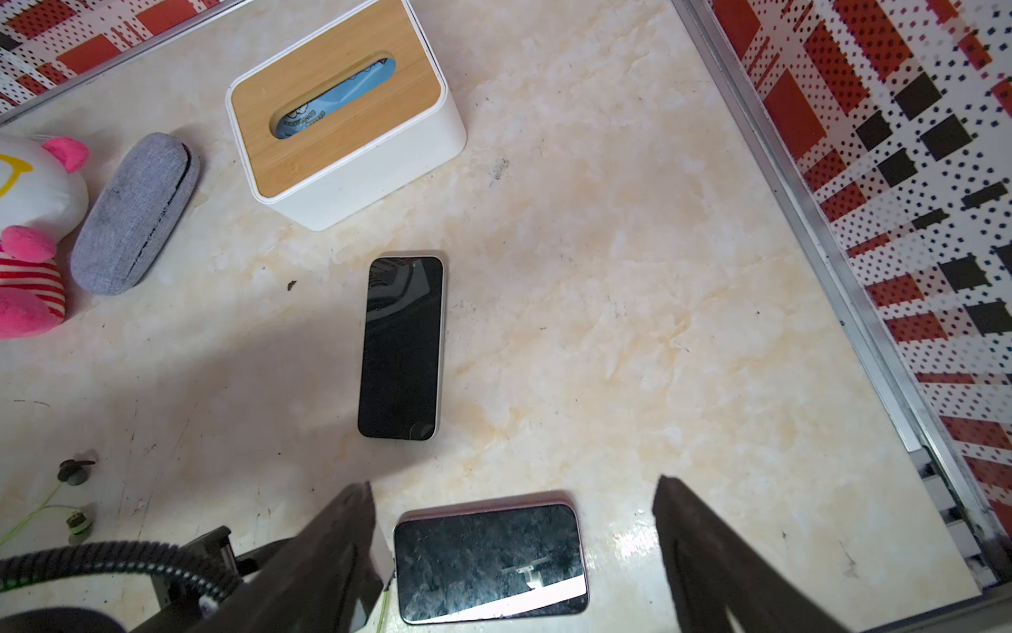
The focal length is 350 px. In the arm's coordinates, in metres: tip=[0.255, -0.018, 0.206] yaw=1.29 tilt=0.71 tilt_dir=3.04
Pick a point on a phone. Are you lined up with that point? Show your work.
Phone: pixel (406, 304)
Spot straight below the gripper: (548, 439)
Offset right in the picture ≈ -0.123 m
Offset up in the picture ≈ 0.105 m
Picture right, in the arm's axes = (cos(yaw), sin(yaw)) = (cos(1.29), sin(1.29)) = (0.277, 0.961)
Picture up, in the arm's axes = (-sin(yaw), cos(yaw)) = (-0.961, 0.277)
Move = offset right × picture right + offset up × picture up = -0.123 × (0.277, 0.961) + 0.105 × (-0.961, 0.277) = (-0.135, -0.089) m
New position = tip + move = (0.255, -0.018) + (-0.135, -0.089) = (0.120, -0.107) m
Length of the move = √((-0.135)² + (-0.089)²) = 0.162 m
Lined up (within 0.02 m)? 0.162 ≥ 0.02, so no
